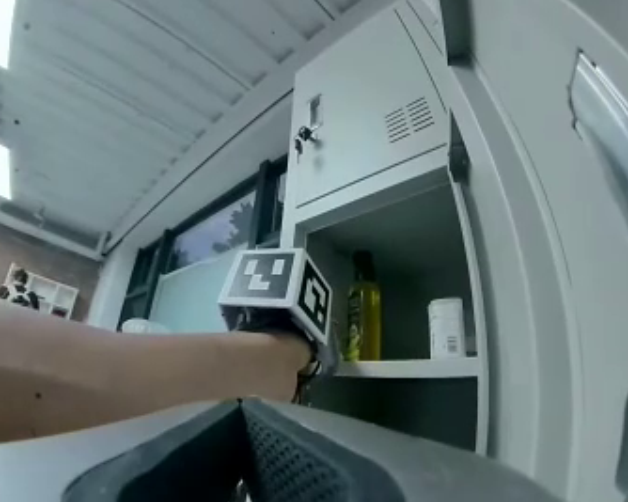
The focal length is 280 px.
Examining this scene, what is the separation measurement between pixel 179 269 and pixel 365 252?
242.0cm

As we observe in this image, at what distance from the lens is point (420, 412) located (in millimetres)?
606

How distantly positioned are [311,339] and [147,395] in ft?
0.48

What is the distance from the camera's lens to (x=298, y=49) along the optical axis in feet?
5.21

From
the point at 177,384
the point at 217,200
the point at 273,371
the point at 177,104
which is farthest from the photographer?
the point at 217,200

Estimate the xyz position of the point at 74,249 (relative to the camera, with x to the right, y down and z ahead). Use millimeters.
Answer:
(-3519, -57, 3268)

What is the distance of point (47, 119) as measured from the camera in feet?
5.62

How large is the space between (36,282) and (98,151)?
2.45m

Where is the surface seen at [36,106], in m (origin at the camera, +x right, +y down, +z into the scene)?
(-2.293, -1.330, 1.566)

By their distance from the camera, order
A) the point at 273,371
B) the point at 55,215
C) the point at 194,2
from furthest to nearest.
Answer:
the point at 55,215, the point at 194,2, the point at 273,371

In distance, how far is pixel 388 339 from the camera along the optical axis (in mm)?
718

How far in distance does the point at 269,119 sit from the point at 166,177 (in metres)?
1.39

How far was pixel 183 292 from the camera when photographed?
7.530ft

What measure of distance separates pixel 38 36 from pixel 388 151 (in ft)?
8.00

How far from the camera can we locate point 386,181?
0.39 metres

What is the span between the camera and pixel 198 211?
2.67 metres

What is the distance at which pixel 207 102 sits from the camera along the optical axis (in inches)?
74.11

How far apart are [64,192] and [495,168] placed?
4.06 metres

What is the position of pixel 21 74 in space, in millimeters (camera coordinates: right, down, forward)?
(-2171, -1476, 1275)

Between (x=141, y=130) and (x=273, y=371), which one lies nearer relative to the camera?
(x=273, y=371)

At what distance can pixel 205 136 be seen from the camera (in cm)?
211.3

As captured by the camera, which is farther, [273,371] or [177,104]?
[177,104]

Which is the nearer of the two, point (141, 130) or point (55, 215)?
point (141, 130)
